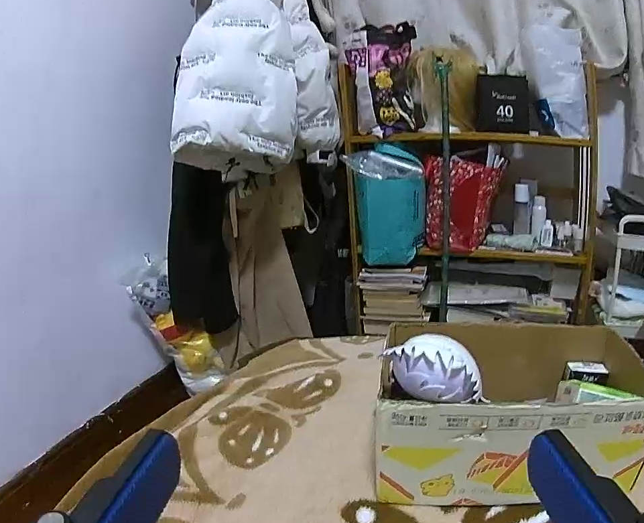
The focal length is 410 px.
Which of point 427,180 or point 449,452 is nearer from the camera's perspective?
point 449,452

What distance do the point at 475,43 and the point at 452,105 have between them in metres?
0.284

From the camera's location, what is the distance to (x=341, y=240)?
4.229 ft

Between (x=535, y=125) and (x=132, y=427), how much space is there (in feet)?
4.904

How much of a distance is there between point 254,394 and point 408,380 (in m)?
0.300

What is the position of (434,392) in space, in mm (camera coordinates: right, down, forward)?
(74, 86, 257)

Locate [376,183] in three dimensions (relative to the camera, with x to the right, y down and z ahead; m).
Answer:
(0.139, -0.204, 1.053)

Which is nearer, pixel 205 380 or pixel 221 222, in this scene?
pixel 221 222

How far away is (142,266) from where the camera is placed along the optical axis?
118.5 cm

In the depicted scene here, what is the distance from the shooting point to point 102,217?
42.03 inches

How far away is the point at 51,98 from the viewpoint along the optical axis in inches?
34.93

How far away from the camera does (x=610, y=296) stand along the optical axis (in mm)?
859

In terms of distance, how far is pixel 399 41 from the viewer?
100.2 centimetres

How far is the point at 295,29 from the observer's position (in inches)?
37.66

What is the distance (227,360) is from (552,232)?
3.371 ft

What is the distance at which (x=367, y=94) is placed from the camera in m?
1.048

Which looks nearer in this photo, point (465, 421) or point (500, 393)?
point (465, 421)

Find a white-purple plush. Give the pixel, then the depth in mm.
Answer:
[435, 370], 255 mm
